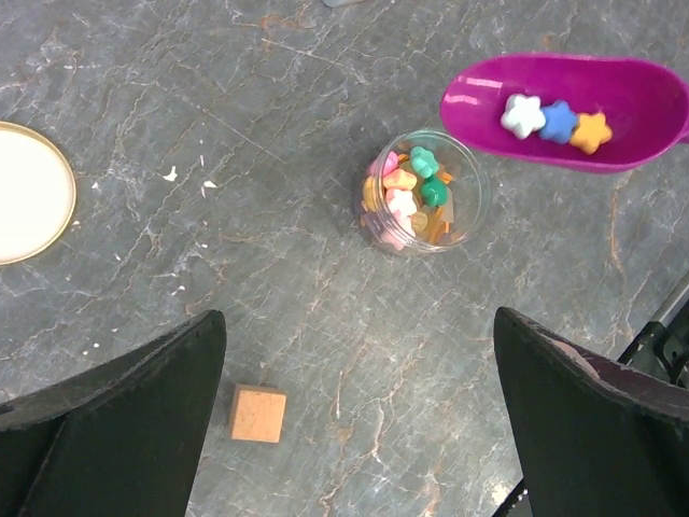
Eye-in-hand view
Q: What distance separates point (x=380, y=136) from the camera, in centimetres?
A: Its depth is about 36.4 cm.
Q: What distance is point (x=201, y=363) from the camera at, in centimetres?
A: Approximately 12.6 cm.
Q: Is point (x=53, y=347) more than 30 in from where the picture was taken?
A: No.
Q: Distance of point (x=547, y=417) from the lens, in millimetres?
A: About 103 mm from the camera.
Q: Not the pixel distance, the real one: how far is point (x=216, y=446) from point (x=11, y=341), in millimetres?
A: Around 138 mm, point to point.
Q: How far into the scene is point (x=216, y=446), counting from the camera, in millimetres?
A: Point (x=216, y=446) sits about 308 mm away.
